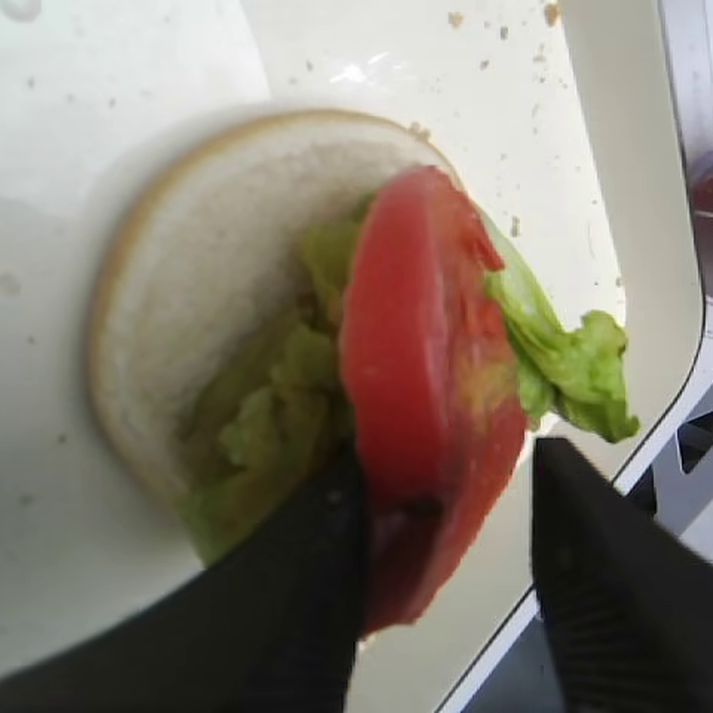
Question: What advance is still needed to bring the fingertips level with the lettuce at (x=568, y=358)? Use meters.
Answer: 0.043 m.

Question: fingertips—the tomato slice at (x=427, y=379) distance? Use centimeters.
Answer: The fingertips are 3.0 cm from the tomato slice at (x=427, y=379).

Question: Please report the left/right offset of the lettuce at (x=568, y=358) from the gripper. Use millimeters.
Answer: From here, 25 mm to the right.

